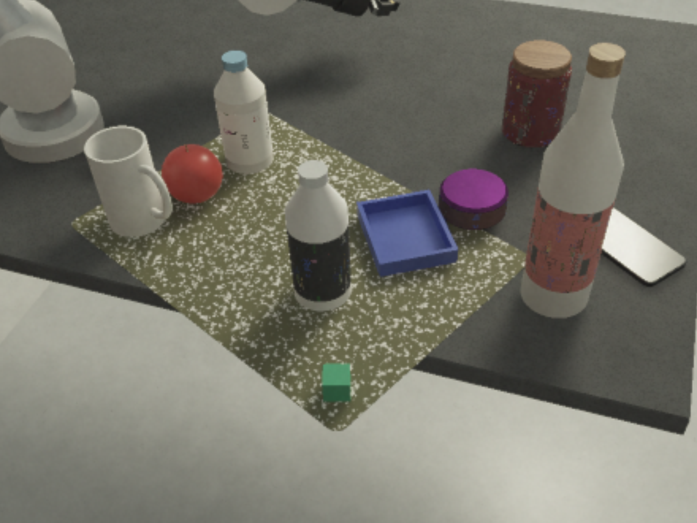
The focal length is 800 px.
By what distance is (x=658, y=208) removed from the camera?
1.004 metres

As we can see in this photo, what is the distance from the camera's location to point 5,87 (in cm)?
103.4

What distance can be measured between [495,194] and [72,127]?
58.6 cm

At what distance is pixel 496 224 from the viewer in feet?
3.234

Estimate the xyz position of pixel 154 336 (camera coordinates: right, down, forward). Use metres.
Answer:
(-0.515, 0.200, 2.116)

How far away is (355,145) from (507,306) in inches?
14.03

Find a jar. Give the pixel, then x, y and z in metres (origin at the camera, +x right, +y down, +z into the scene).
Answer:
(536,94), at (0.243, -0.216, 1.040)

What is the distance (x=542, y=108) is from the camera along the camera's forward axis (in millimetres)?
1054

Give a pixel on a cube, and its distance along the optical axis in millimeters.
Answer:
(336, 382), 788 millimeters

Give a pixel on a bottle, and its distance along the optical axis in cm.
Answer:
[319,240], 82.2 cm

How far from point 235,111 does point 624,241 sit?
504 millimetres

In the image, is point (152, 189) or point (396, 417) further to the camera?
point (396, 417)

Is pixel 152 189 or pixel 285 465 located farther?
pixel 285 465

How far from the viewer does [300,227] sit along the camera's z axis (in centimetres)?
81.6

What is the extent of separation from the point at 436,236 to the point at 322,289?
18.1cm

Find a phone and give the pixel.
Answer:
[639, 252]

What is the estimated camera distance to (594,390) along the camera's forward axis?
2.640 ft

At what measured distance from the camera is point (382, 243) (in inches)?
38.18

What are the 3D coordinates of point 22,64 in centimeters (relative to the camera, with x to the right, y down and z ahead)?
(-41.1, -24.8, 102.4)

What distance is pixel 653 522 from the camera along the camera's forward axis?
5.518ft

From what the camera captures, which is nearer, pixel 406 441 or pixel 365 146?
pixel 365 146
